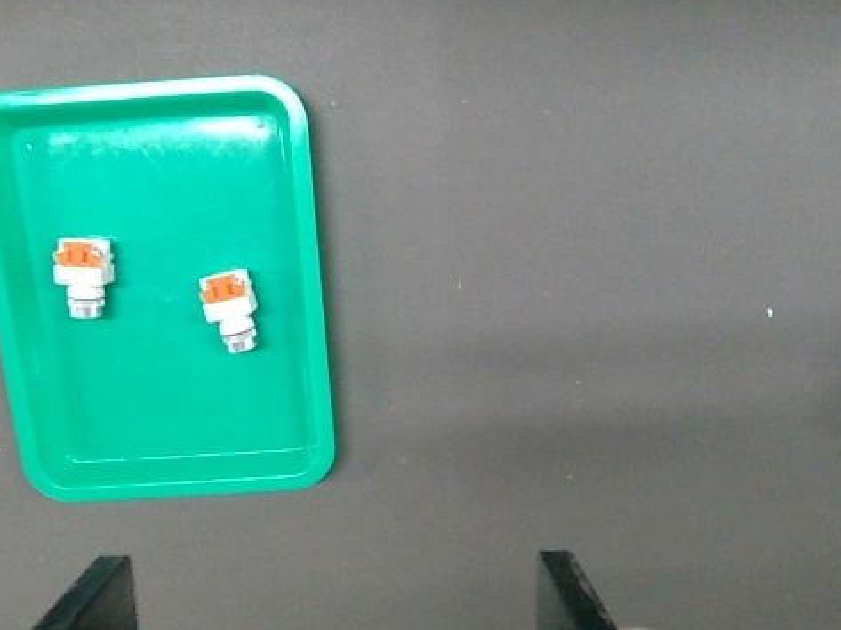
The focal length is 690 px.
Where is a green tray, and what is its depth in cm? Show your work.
Position in the image: (134, 403)
Edge pixels: (130, 85), (165, 494)
Apparent size = √((165 - 130)² + (494 - 85)²) = 410 px
Actual size ≈ 32.9 cm
Distance from the camera = focal length × actual size / apparent size = 690 × 32.9 / 410 = 55.4 cm
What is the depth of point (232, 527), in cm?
62.0
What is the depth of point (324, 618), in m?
0.641
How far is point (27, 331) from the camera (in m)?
0.566
